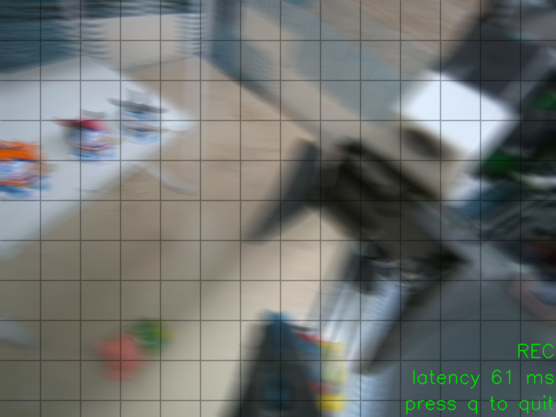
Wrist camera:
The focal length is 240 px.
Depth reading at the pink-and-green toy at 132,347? 28.3 centimeters
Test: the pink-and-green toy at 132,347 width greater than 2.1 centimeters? Yes
